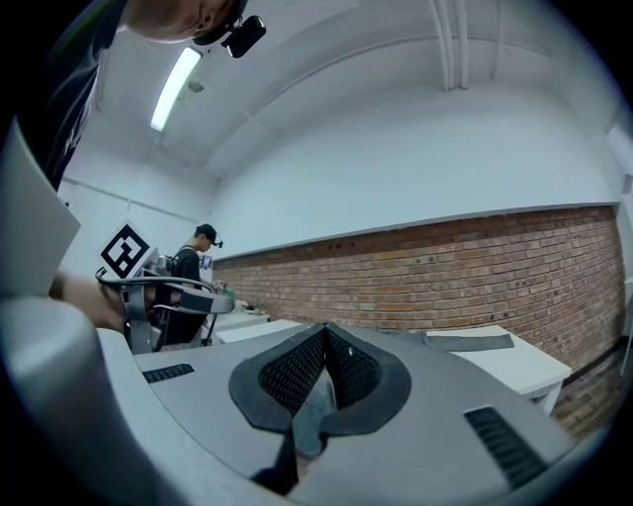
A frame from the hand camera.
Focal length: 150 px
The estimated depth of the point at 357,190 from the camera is 1042 mm.
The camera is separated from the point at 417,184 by 835 mm.
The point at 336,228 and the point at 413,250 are 553 mm apart.
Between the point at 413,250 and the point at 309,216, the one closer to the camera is the point at 413,250.
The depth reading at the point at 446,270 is 787 mm.
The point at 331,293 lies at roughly 1143 mm from the camera.
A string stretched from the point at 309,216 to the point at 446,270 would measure 1073 mm.
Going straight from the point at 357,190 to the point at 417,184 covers 421 mm.
